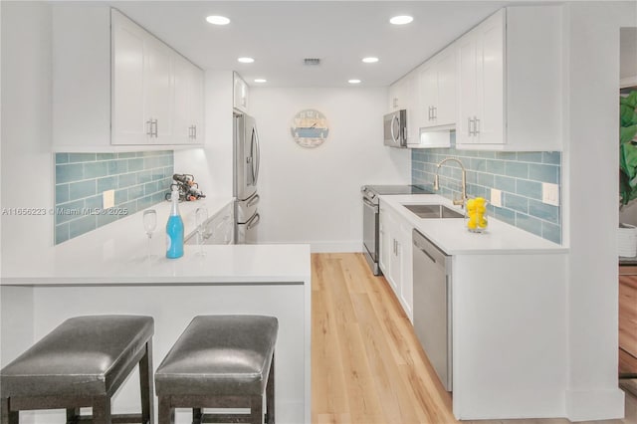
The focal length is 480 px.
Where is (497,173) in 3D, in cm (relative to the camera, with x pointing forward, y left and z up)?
(348, -129, 28)

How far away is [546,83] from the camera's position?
255 centimetres

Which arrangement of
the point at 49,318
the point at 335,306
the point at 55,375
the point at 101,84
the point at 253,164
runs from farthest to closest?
the point at 253,164 > the point at 335,306 > the point at 101,84 > the point at 49,318 > the point at 55,375

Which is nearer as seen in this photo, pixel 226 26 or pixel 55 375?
pixel 55 375

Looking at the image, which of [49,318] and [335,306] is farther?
[335,306]

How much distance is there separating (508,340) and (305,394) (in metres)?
1.11

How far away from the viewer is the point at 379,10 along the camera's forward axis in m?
2.70

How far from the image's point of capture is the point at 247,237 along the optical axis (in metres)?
5.12

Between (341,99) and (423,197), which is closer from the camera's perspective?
(423,197)

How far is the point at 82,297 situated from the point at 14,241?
0.47 m

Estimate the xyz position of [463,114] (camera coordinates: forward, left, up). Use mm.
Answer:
(3273, -981, 658)

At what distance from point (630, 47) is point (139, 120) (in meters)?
3.05

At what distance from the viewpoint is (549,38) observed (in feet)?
8.31

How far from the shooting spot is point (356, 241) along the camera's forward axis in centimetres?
641

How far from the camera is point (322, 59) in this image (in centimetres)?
416

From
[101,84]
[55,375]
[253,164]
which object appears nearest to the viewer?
[55,375]

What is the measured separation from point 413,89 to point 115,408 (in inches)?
148

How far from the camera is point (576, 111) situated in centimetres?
246

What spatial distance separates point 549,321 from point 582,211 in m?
0.59

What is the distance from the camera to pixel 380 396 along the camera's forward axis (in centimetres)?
271

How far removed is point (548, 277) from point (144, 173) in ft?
10.2

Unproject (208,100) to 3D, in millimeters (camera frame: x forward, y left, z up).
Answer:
(4773, 1087, 1106)

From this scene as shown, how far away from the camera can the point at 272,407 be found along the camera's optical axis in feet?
6.49
